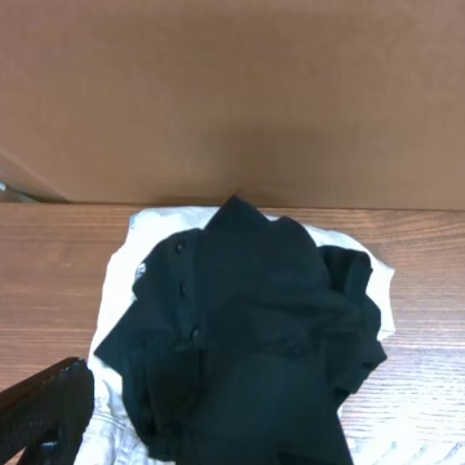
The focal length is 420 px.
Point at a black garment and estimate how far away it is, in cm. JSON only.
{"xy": [240, 348], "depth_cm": 31.3}
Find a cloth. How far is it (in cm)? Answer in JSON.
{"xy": [111, 444], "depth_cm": 32.9}
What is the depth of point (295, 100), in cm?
31.7
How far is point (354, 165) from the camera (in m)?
0.410
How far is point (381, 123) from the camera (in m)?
0.342
